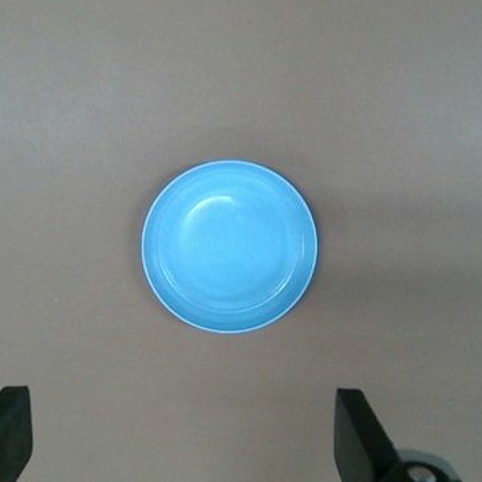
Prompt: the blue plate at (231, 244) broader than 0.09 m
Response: yes

